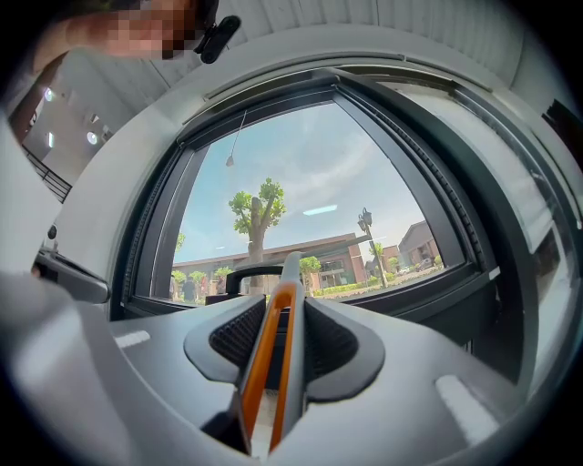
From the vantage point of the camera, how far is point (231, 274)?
226mm

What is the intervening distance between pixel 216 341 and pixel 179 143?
0.888 meters

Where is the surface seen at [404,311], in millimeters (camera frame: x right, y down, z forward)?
(131, 93, 115)

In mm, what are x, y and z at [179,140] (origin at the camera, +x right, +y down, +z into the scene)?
(-572, -471, 532)

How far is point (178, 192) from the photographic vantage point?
20.34 inches

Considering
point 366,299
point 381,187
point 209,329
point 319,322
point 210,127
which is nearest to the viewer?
point 209,329

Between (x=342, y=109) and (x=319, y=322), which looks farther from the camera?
(x=342, y=109)

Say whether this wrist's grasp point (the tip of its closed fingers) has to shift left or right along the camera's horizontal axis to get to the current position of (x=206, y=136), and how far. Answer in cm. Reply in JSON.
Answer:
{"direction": "left", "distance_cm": 39.5}

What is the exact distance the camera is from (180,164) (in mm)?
531

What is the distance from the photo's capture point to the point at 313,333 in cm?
8.1

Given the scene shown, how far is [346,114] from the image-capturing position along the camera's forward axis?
402 millimetres

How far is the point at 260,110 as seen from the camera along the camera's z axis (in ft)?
1.531

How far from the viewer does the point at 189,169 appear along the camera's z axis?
1.898 ft

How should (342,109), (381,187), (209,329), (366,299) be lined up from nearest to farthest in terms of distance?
(209,329) → (366,299) → (381,187) → (342,109)

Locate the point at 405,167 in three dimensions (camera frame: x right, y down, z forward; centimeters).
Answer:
(25.3, -13.4, 22.8)

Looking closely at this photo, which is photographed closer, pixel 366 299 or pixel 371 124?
pixel 366 299

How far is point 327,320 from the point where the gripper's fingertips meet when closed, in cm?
4.9

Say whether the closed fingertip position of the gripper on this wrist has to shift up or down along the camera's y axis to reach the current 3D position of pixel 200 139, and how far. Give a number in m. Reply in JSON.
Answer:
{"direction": "up", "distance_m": 0.504}

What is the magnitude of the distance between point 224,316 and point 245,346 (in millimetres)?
34

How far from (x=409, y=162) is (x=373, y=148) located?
0.125m

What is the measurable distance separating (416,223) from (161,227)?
76.4cm

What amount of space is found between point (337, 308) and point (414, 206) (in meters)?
0.288

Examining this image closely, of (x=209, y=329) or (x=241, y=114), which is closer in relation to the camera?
(x=209, y=329)

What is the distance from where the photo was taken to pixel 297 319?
8.3 centimetres

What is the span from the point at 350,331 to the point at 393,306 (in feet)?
0.424

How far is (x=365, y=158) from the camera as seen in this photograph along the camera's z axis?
0.299 meters

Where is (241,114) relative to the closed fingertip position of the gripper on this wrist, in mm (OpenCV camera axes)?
(-195, -553, 365)
